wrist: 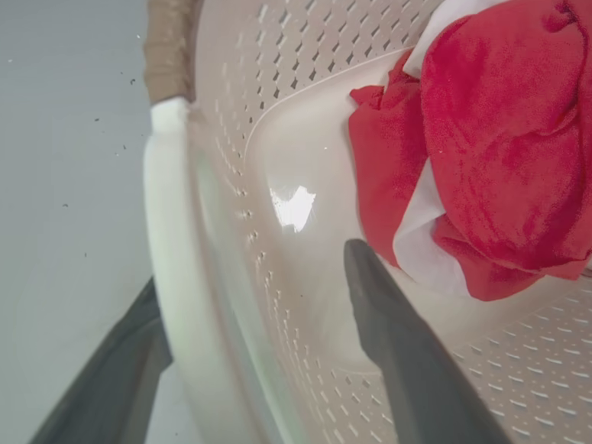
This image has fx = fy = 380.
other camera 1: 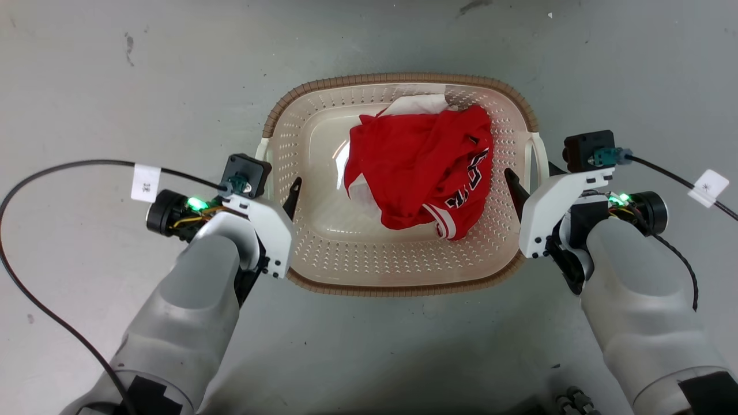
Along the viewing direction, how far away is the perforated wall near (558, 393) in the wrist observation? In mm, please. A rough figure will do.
Close to 199 mm.
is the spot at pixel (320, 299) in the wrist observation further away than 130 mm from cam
Yes
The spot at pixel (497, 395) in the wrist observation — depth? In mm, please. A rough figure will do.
The camera is 210 mm from the spot at pixel (497, 395) in the wrist observation.
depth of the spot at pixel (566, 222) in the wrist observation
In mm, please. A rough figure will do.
That's 200 mm.
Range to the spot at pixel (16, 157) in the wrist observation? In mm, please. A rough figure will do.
Roughly 235 mm.
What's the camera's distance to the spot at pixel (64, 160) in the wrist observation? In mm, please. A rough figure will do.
It's about 238 mm away.
